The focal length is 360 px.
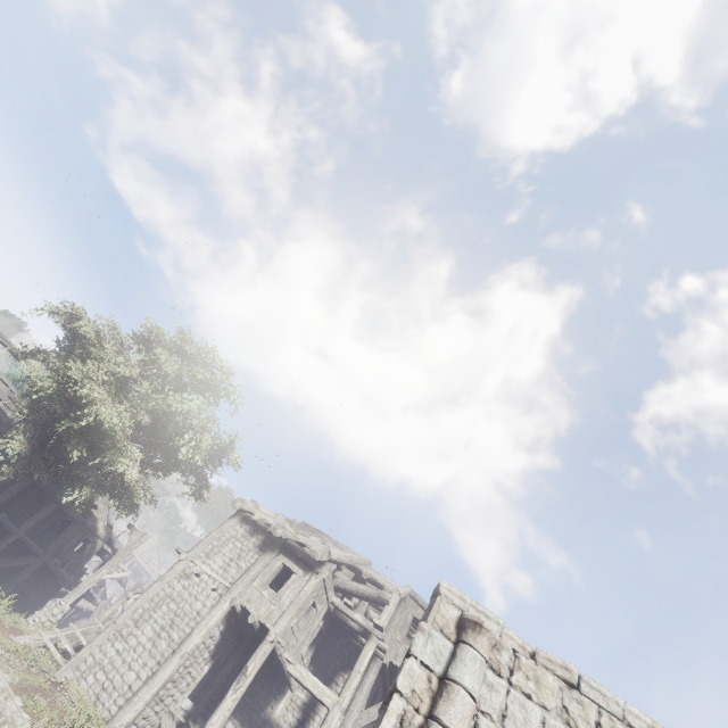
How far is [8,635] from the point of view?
12.5 m

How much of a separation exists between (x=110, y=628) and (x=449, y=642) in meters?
12.7

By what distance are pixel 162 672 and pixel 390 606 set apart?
866cm

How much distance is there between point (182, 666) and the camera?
1222 cm

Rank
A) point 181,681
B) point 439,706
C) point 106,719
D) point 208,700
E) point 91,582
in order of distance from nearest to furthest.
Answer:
point 439,706 → point 106,719 → point 181,681 → point 208,700 → point 91,582

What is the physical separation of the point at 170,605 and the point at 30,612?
780cm

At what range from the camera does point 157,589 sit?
13930 millimetres

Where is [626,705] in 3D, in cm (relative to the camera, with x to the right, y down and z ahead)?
(460, 600, 639)

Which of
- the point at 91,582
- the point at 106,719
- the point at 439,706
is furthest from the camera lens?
the point at 91,582

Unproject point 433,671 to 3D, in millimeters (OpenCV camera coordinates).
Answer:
(1270, 5587, 6609)

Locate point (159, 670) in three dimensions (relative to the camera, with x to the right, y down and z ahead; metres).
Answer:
(-6.57, 9.87, 11.72)

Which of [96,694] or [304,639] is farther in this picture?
[304,639]

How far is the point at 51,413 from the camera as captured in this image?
14.4 m

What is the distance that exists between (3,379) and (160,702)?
19.2 metres

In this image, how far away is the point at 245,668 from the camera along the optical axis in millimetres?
12008

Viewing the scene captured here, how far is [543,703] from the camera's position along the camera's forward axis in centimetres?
636

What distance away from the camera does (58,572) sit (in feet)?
70.7

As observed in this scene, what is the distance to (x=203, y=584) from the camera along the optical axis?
46.5ft

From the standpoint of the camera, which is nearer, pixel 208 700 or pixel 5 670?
pixel 5 670

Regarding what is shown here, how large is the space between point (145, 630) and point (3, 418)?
49.0 ft

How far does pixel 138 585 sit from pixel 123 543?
38.3 metres

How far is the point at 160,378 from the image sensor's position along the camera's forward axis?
61.8 feet

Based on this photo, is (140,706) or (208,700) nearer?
(140,706)
